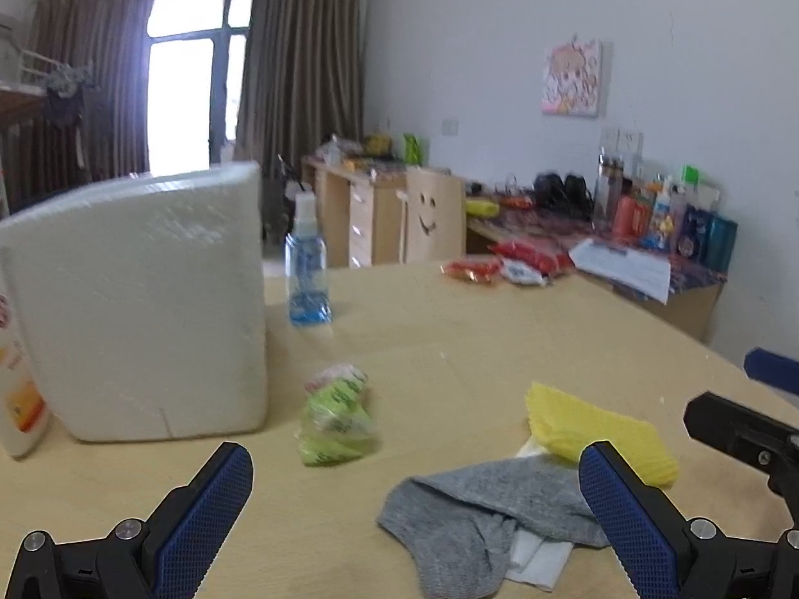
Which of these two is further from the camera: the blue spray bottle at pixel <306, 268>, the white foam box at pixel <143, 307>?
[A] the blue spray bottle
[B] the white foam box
A
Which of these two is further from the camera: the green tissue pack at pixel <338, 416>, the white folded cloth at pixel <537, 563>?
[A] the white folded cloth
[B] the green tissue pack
B
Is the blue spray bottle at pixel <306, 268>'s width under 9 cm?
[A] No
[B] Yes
B
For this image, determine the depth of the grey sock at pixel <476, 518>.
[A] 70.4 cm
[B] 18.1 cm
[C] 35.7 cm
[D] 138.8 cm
B
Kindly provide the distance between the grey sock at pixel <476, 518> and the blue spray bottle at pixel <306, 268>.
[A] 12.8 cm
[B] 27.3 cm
B
